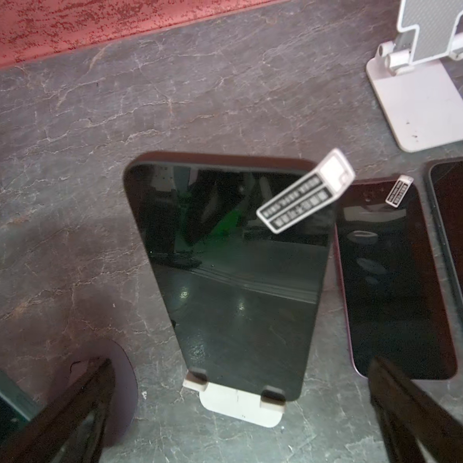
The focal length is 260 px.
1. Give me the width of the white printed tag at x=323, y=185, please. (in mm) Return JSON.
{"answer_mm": 10}
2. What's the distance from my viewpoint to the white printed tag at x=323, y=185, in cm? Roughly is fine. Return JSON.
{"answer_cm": 7}
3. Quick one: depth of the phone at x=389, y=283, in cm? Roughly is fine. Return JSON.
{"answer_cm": 21}
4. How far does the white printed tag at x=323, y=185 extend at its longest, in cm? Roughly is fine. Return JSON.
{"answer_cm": 3}
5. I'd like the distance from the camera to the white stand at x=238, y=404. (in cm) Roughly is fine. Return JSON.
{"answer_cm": 20}
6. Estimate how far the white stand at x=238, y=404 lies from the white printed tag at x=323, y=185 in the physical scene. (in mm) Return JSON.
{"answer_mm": 190}
